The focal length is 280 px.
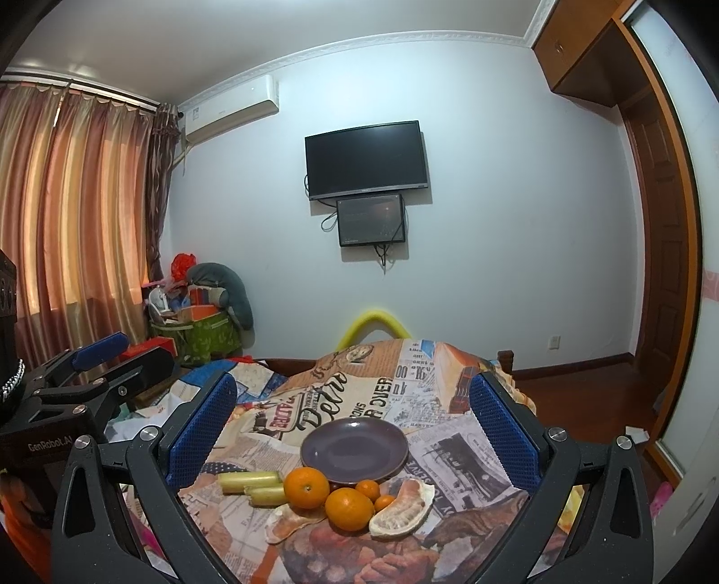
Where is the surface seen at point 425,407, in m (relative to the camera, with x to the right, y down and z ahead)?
(0.173, 0.253, 0.598)

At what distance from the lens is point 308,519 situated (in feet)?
0.960

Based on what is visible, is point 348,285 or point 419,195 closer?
point 419,195

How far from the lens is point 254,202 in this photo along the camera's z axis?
180.8 cm

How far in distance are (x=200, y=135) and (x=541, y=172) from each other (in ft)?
8.389

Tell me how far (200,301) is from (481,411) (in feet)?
6.385

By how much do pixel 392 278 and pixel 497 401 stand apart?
1.628 meters

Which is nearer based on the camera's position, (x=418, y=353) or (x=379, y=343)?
(x=418, y=353)

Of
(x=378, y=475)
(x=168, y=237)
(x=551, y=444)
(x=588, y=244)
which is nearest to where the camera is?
(x=551, y=444)

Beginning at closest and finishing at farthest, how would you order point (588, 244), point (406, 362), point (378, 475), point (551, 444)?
point (551, 444) → point (378, 475) → point (406, 362) → point (588, 244)

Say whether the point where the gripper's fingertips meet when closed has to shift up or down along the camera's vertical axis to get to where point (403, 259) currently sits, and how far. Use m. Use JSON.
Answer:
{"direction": "up", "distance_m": 0.270}

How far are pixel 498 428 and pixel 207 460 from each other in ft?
1.813

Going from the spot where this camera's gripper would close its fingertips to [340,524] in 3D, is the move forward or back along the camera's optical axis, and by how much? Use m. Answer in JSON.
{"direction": "forward", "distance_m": 0.139}

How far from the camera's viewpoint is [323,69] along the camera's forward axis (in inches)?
59.40

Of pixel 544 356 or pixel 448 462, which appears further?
pixel 544 356

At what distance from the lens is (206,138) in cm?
180.7

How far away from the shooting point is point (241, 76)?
1.611m

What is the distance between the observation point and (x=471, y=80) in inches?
51.77

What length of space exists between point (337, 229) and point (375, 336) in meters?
0.721

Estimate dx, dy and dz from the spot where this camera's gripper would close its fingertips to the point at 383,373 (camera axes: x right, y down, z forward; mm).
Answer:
(92, 181, 654)

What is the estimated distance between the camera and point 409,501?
0.986 feet

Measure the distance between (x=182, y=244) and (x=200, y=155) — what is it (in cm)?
77.1

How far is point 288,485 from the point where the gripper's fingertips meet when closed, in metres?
0.293

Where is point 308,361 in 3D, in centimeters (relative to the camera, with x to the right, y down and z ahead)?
(-19.0, 28.4, 121.9)

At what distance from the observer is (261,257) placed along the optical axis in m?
1.861

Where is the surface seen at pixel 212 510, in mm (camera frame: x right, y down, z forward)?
(-210, 321, 291)

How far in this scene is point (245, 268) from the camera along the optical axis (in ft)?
6.242
